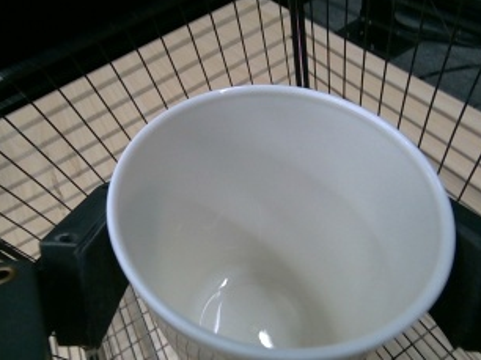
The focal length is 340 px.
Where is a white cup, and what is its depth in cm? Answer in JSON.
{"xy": [282, 219], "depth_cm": 11.4}
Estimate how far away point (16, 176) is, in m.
0.35
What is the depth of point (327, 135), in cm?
8.2
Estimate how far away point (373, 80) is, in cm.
31.5
